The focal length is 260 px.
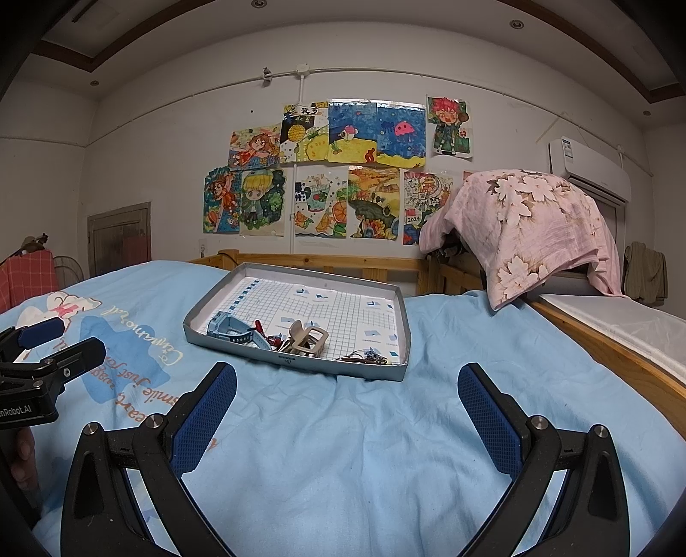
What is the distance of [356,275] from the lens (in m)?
1.293

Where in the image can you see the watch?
[234,330]

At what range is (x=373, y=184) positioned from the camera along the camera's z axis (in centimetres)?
124.1

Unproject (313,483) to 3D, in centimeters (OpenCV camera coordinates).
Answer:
(-2.3, 15.7, 15.7)

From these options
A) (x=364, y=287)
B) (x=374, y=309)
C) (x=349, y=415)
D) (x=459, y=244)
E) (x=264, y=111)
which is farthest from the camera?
(x=264, y=111)

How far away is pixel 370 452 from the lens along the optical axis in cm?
19.5

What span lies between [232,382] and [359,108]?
1425 mm

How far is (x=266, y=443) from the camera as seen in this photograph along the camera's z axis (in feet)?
0.658

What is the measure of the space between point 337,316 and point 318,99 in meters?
1.255

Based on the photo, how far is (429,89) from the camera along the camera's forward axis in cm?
111.4

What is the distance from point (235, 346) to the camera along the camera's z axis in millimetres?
344

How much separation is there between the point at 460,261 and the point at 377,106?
90.2 centimetres

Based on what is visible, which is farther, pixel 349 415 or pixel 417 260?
pixel 417 260

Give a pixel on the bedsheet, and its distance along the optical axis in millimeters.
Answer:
(387,449), 196 millimeters

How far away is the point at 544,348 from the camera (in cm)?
28.4

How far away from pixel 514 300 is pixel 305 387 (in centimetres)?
44.4

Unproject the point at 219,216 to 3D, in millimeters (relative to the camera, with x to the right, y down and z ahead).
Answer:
(-688, -352, 1327)

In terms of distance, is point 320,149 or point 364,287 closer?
point 364,287

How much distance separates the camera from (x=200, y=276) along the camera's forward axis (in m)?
0.507
